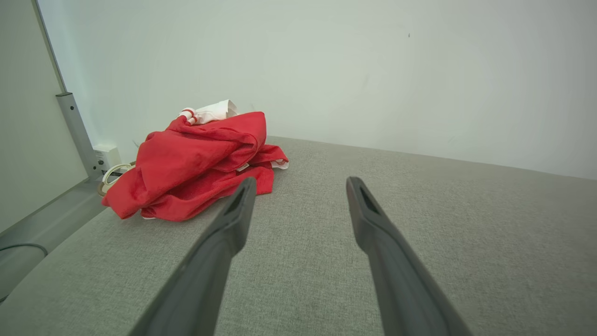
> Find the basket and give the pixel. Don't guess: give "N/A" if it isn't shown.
N/A
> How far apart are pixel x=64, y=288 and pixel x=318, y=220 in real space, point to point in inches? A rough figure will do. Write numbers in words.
ten inches
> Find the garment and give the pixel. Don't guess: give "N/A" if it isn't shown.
x=196, y=163
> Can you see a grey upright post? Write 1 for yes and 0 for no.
1
